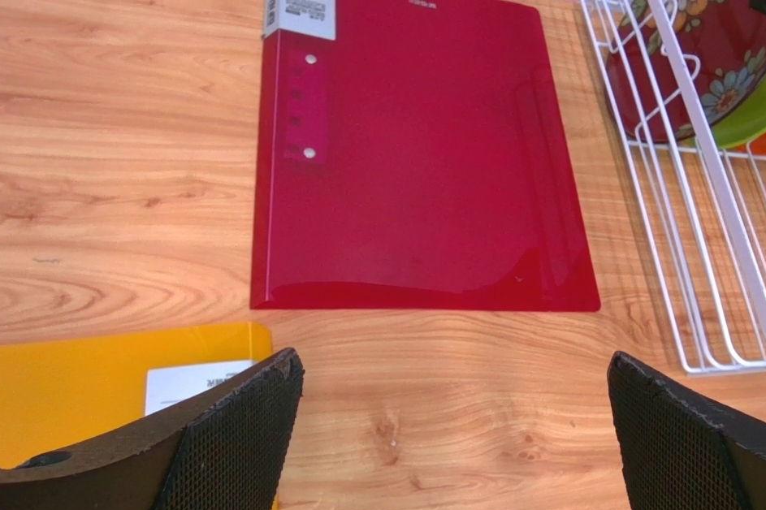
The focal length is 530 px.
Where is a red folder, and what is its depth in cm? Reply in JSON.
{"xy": [417, 159], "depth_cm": 39.7}
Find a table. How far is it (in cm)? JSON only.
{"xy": [75, 219], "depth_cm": 31.5}
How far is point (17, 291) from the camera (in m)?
0.292
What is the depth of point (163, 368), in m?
0.282
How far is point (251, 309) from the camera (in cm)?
32.3
